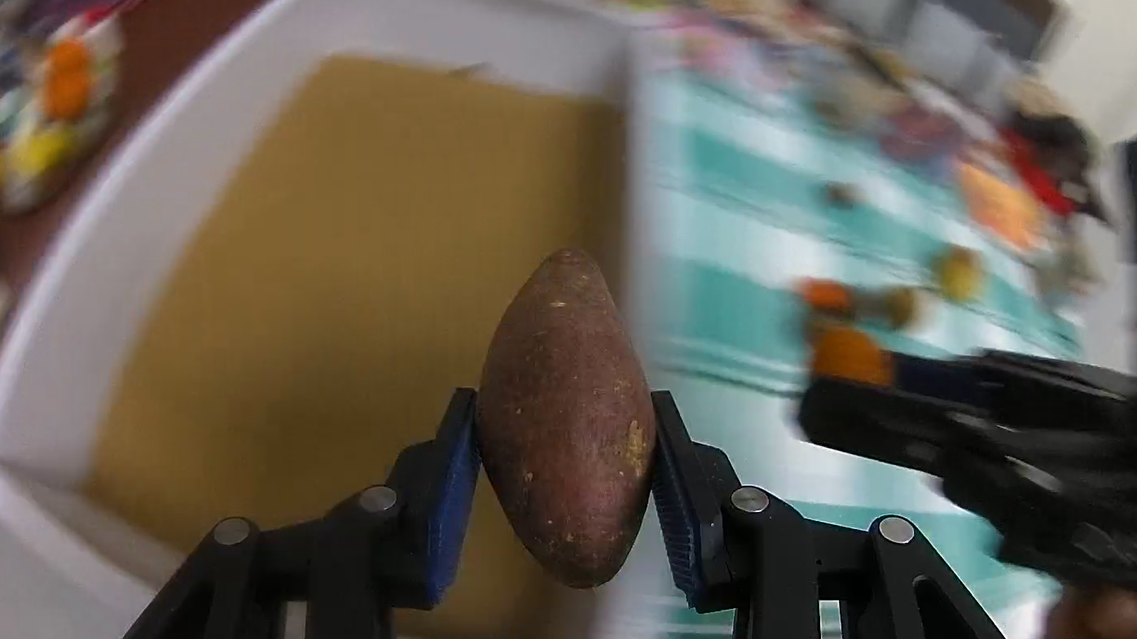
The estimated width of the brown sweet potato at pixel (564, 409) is 3.9 centimetres.
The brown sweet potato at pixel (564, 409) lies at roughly 10.1 centimetres from the camera.
